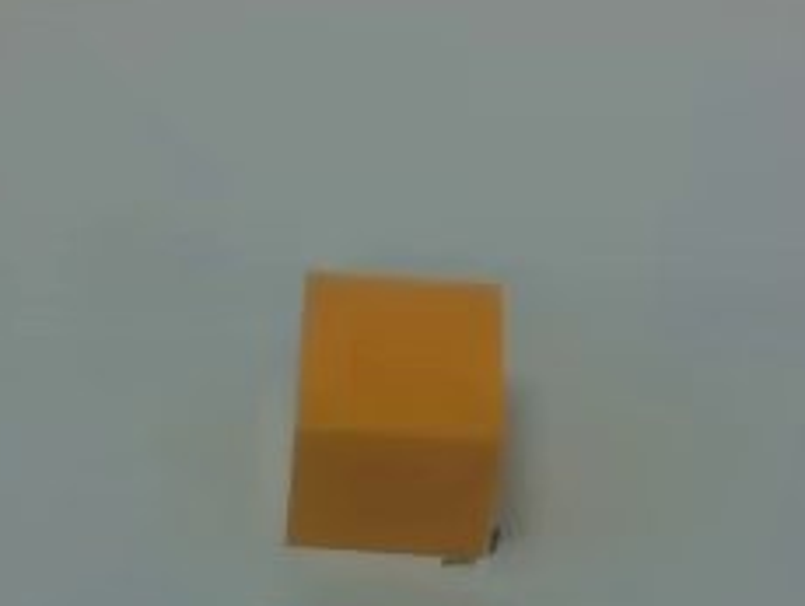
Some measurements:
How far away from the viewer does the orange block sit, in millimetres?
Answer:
Roughly 410 mm from the viewpoint.
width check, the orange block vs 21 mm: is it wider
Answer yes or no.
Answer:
Yes
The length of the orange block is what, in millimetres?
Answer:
Around 55 mm, longest side.
